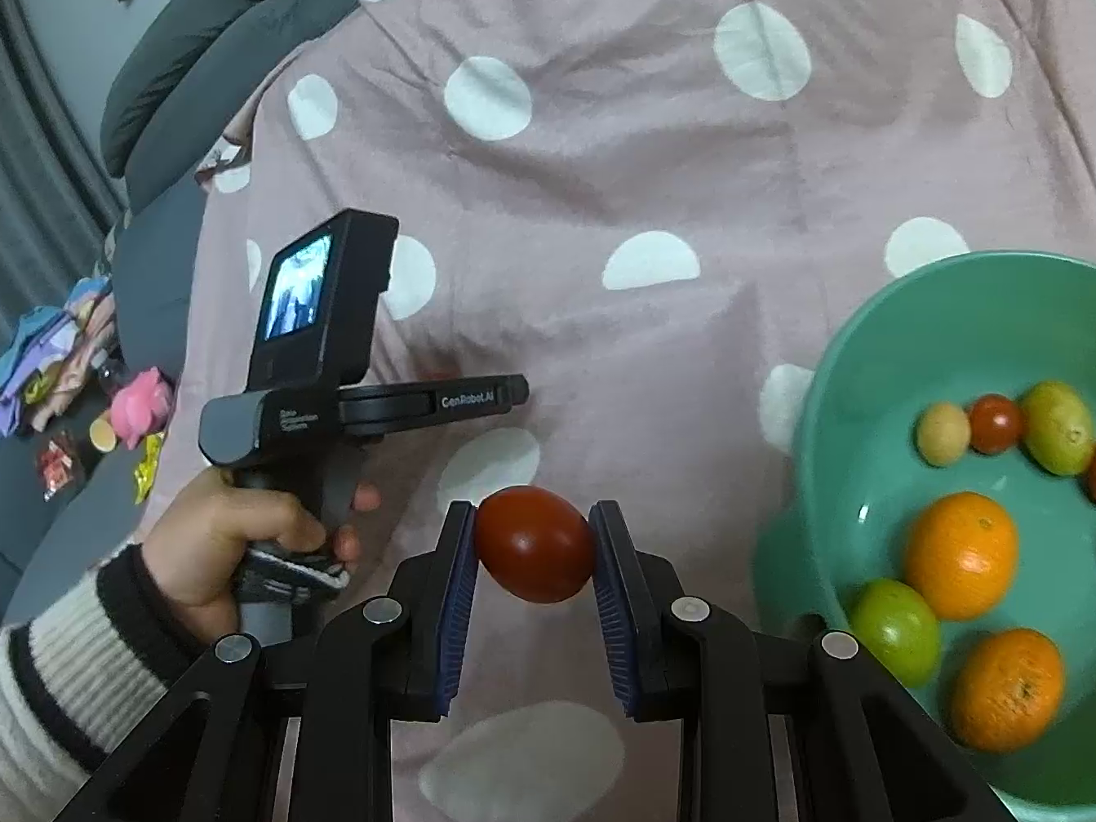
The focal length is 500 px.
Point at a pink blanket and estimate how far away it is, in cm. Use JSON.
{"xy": [715, 82], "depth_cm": 27.9}
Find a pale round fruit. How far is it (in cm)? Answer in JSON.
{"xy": [942, 436], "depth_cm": 15.9}
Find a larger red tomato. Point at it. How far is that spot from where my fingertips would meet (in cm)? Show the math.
Where the fingertips would meet: pixel (538, 524), depth ≈ 12.9 cm
Larger red tomato: pixel (534, 542), depth ≈ 10.8 cm
Ahead = object depth − fingertip depth = 10.8 − 12.9 = -2.1 cm
Right of the fingertips ≈ -0.1 cm
Down from the fingertips ≈ -0.2 cm
Straight-line distance = √(ahead² + right² + down²) = √((-2.1)² + (-0.1)² + (-0.2)²) = 2.1 cm
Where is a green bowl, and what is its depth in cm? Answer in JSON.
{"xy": [942, 358], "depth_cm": 16.6}
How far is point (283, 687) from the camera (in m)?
0.061
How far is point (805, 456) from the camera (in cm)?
12.2
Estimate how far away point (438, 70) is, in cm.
33.0
